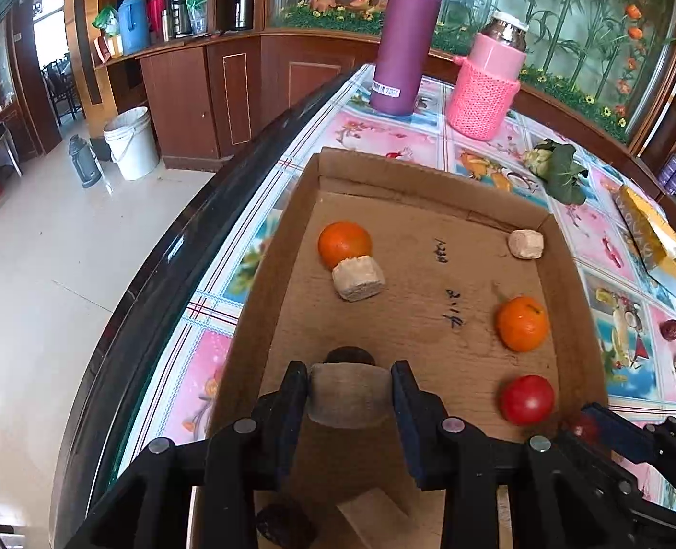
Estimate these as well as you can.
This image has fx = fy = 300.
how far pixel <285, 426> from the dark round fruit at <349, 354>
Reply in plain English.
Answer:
roughly 61 millimeters
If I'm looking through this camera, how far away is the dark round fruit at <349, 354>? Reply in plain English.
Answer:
That's 135 millimeters.
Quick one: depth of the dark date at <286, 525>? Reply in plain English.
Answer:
The depth is 90 millimeters.
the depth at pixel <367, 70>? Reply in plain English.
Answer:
Around 438 millimeters.
